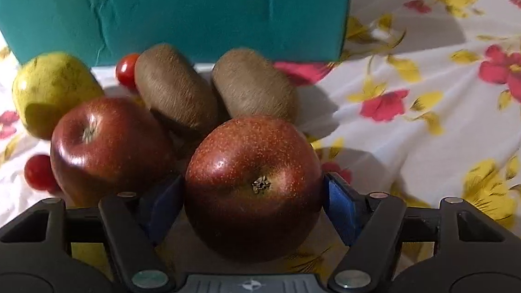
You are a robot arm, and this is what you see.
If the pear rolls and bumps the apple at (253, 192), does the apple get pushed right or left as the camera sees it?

right

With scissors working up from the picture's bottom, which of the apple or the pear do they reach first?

the apple

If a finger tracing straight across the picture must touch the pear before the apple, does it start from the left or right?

left

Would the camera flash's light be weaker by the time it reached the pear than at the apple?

yes

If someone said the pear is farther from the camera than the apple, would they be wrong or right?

right

